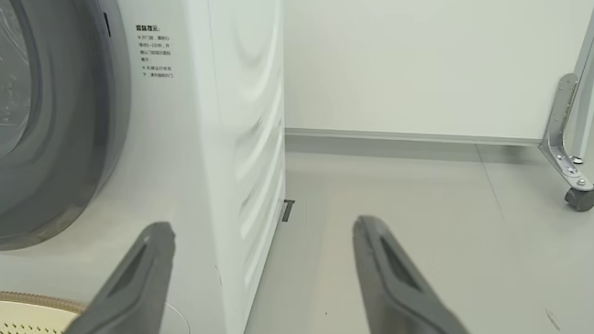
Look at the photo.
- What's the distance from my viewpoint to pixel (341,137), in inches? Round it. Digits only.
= 49
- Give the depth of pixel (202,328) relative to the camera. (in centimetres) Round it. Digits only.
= 58
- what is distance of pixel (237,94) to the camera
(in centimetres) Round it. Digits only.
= 53
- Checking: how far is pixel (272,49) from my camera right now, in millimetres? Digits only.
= 705
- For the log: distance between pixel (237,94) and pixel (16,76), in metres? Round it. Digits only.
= 0.25
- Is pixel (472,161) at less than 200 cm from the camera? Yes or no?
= Yes
